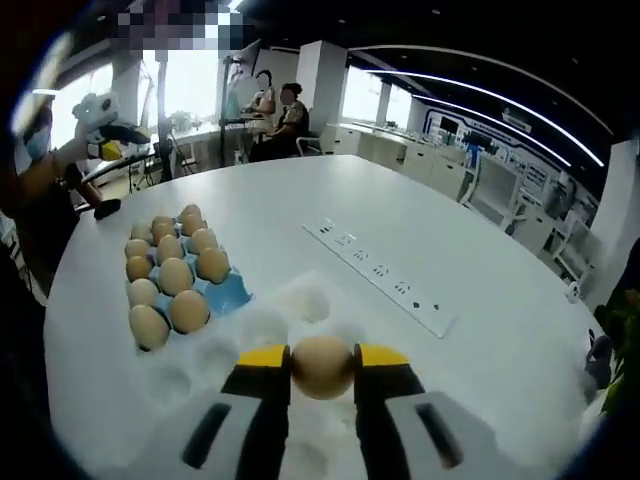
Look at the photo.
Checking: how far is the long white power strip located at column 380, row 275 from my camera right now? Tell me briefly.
0.294 m, roughly.

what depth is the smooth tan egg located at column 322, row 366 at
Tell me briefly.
Its depth is about 0.092 m.

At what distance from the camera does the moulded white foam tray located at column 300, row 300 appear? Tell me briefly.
About 0.203 m from the camera.

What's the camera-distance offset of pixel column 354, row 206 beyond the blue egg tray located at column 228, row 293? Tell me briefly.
Pixel column 354, row 206 sits 0.264 m further back.

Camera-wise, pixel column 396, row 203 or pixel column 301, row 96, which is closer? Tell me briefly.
Looks like pixel column 396, row 203.

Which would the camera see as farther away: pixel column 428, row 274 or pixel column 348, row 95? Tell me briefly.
I think pixel column 348, row 95.

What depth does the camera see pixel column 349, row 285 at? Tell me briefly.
About 0.271 m.

